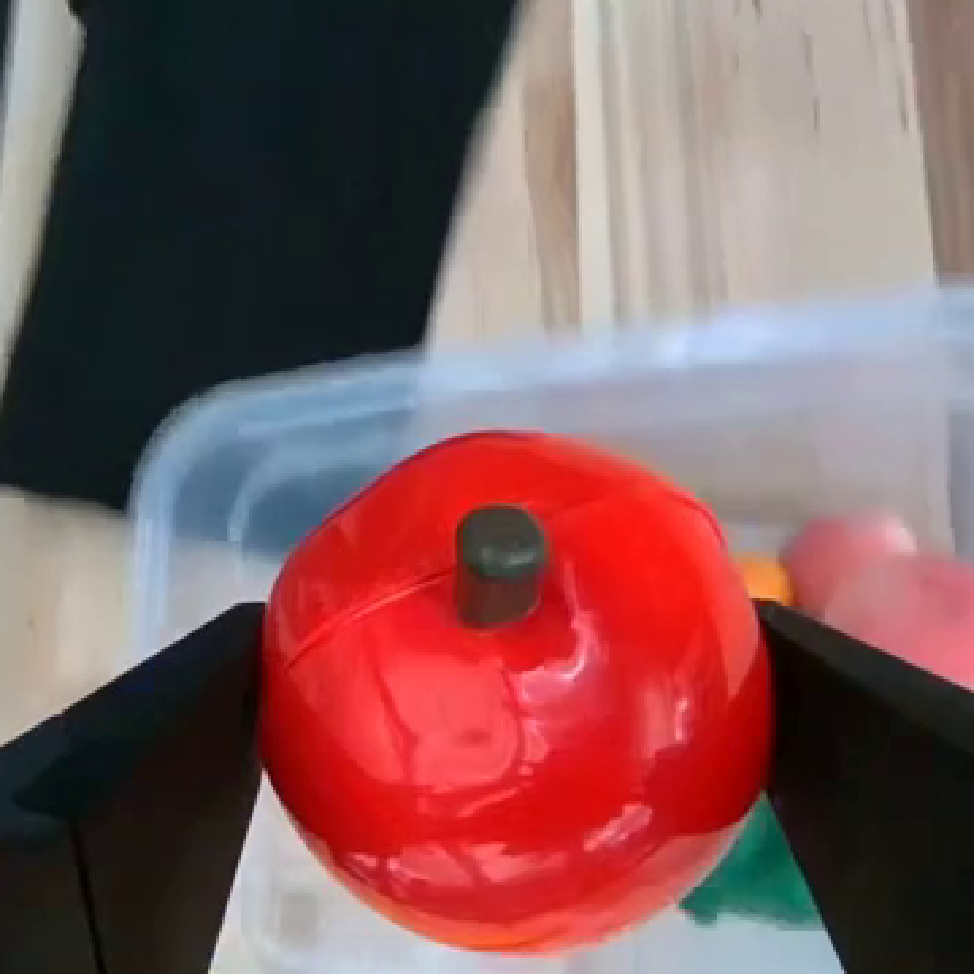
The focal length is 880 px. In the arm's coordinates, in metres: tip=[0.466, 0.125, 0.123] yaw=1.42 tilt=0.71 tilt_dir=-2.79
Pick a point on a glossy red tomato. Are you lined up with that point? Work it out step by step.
Glossy red tomato: at (509, 688)
Going straight down, the gripper lands at: (513, 640)
Gap right in the image ~ 0.008 m
Gap up in the image ~ -0.007 m
Image right, in the arm's axes = (cos(yaw), sin(yaw)) = (cos(1.42), sin(1.42)) = (0.150, 0.989)
Image up, in the arm's axes = (-sin(yaw), cos(yaw)) = (-0.989, 0.150)
Move = gap right * image right + gap up * image up = 0.008 * (0.150, 0.989) + (-0.007) * (-0.989, 0.150) = (0.008, 0.007) m
Goal = tip + move = (0.466, 0.125) + (0.008, 0.007) = (0.474, 0.132) m
Distance to move = sqrt(0.008**2 + 0.007**2) = 0.011 m
Lined up (within 0.02 m)? 0.011 < 0.02, so yes
